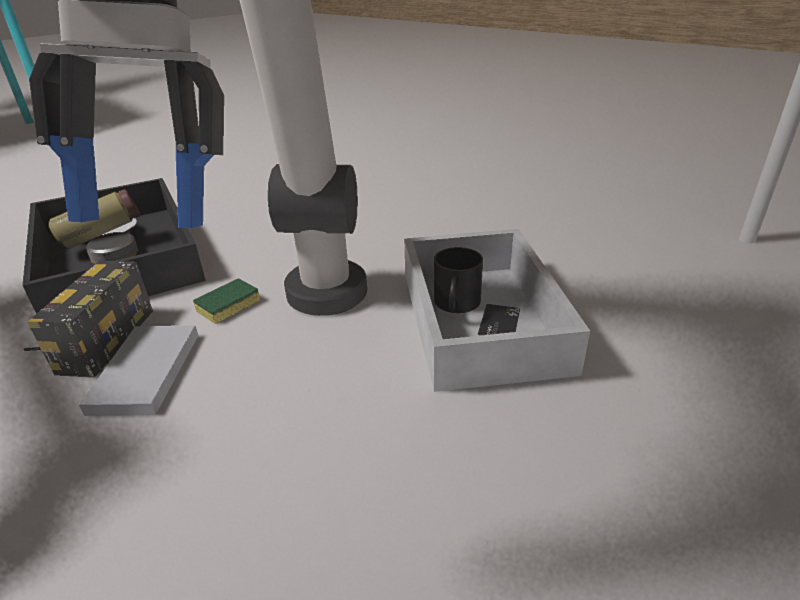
Q1. How much more depth does the can at [112, 247] have than the surface at [467, 556]?
[A] 161.7 centimetres
[B] 89.2 centimetres
[C] 49.2 centimetres
A1. [C]

Q2. How much more depth does the surface at [468, 54] have than the jar at [109, 215]?
[A] 390.5 centimetres
[B] 183.7 centimetres
A2. [B]

Q3. How much more depth does the surface at [465, 149] have than the surface at [783, 411]?
[A] 88.0 centimetres
[B] 50.9 centimetres
A3. [A]

Q4. How much more depth does the surface at [400, 110] have than the box at [140, 372]?
[A] 120.1 centimetres
[B] 77.7 centimetres
A4. [A]

